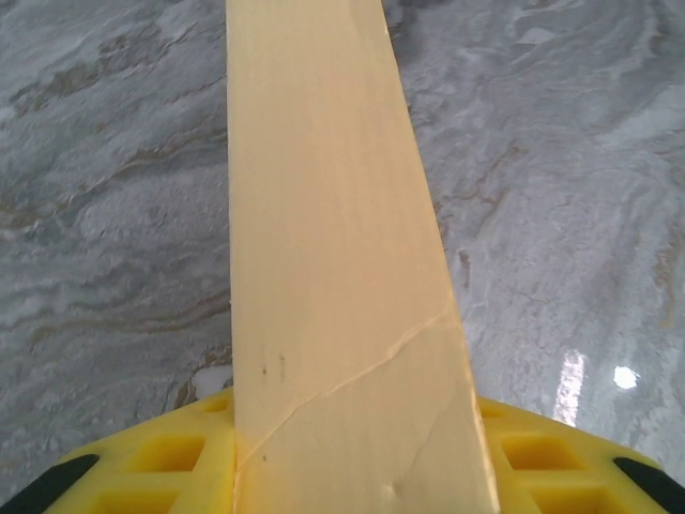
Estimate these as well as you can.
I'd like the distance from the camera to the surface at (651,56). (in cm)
34.6 centimeters
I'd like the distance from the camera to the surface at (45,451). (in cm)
18.5 centimeters
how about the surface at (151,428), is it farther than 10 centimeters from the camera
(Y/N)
N
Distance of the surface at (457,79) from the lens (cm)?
31.7 centimeters
